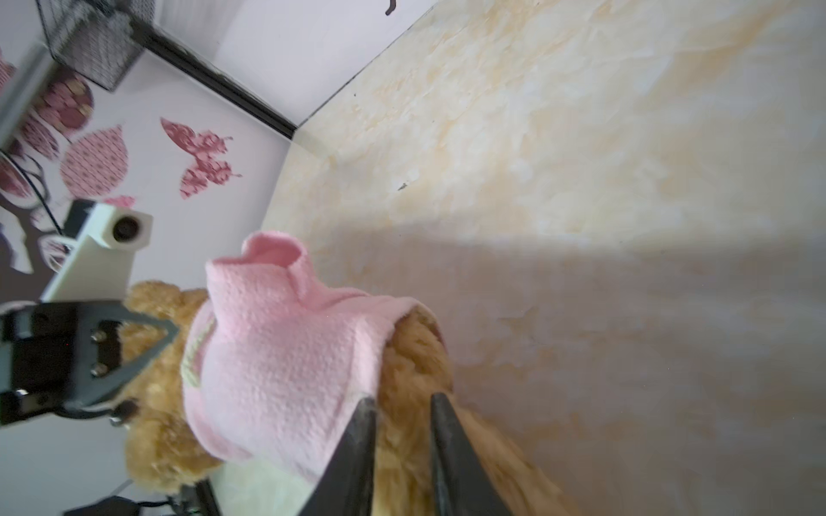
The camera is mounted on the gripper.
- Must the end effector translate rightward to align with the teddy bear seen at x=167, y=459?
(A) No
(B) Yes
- A
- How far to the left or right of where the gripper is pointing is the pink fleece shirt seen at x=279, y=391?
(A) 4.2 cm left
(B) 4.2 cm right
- A
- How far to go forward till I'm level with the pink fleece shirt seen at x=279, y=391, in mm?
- 9 mm
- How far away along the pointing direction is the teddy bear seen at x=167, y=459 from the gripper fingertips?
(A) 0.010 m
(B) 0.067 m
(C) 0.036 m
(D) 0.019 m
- C
